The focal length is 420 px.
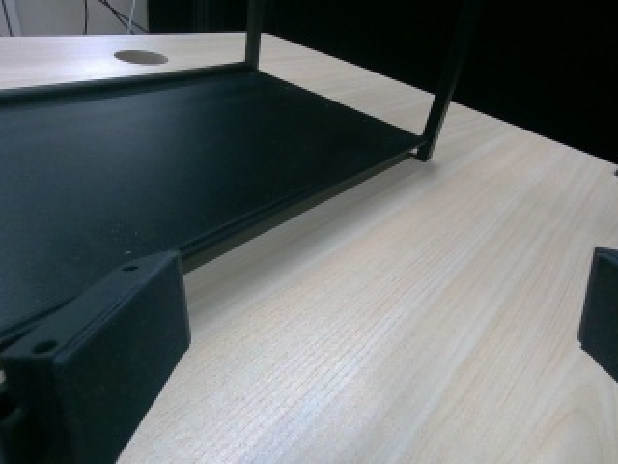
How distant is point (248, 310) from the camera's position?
0.162 meters

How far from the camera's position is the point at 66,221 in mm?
181

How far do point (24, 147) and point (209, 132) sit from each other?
0.096 m

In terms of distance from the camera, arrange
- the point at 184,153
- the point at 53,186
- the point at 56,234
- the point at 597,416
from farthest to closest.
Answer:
1. the point at 184,153
2. the point at 53,186
3. the point at 56,234
4. the point at 597,416

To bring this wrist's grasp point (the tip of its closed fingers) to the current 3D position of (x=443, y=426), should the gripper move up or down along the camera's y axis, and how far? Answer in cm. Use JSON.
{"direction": "down", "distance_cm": 5.5}

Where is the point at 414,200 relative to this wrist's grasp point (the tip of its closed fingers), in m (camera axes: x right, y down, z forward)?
(0.045, -0.027, 0.143)

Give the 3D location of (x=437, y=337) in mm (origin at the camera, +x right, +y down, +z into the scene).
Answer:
(51, 42, 163)

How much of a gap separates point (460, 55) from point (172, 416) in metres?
0.253

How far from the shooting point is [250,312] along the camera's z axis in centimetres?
16.1

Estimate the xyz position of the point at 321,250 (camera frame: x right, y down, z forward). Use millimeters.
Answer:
(6, 9, 200)

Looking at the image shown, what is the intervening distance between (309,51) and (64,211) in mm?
432

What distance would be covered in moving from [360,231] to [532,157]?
0.233m

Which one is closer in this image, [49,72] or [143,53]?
[49,72]

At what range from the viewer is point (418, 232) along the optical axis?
224 millimetres

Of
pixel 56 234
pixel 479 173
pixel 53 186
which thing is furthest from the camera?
pixel 479 173

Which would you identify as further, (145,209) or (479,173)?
(479,173)

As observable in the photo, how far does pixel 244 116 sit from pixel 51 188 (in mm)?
138

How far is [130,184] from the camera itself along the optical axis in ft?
0.689

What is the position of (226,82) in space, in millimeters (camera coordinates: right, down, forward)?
(-67, -125, 357)

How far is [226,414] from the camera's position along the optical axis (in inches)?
4.97

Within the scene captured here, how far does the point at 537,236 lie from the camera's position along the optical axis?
0.243m

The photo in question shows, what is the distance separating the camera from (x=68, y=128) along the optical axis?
24.7cm

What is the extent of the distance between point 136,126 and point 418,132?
22.2 centimetres

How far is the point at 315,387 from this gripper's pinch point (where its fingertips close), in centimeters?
5.3

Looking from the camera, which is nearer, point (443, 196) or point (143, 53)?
point (443, 196)

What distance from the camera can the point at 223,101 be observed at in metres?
0.320

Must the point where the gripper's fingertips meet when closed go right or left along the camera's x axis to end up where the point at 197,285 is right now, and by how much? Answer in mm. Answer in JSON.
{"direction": "left", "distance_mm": 64}
